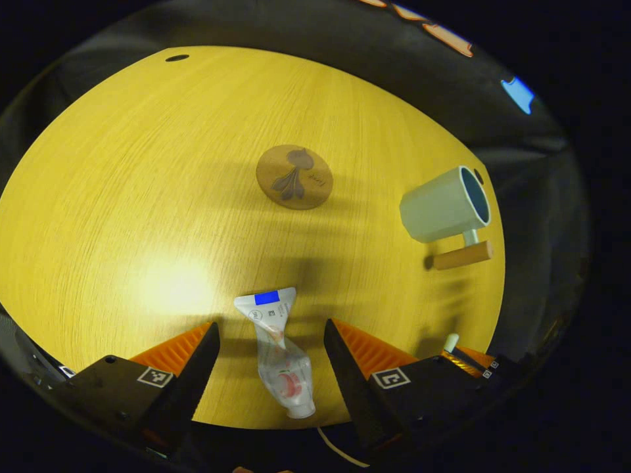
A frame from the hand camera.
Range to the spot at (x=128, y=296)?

4.6 in, roughly.

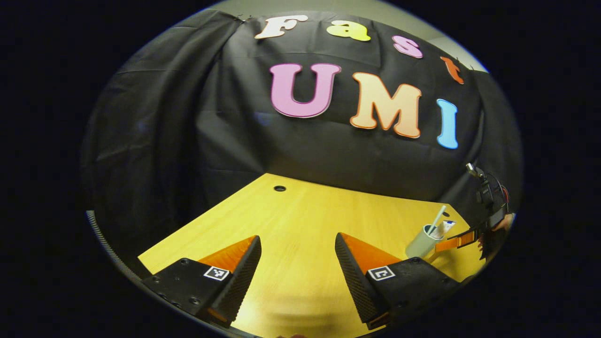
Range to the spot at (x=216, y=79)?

20.8 in, roughly.

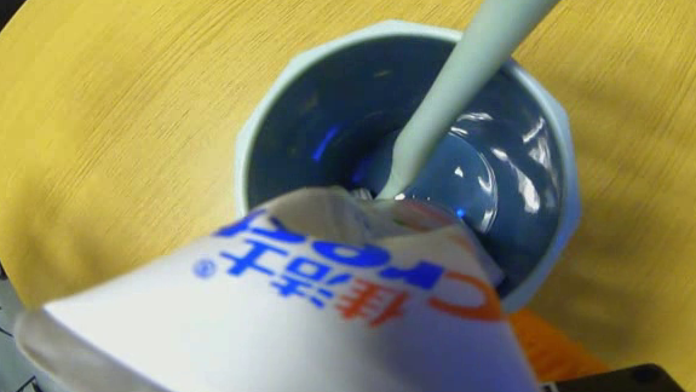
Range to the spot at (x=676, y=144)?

8.4 in, roughly.

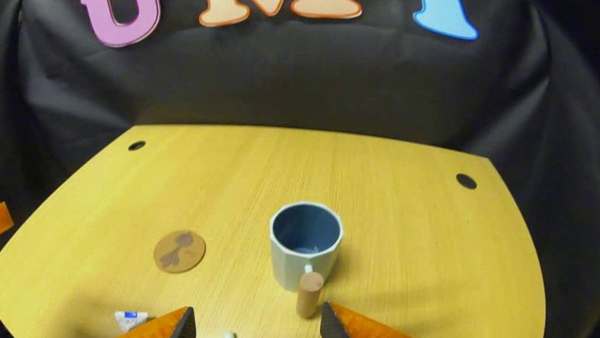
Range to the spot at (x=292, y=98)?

24.1 in, roughly.

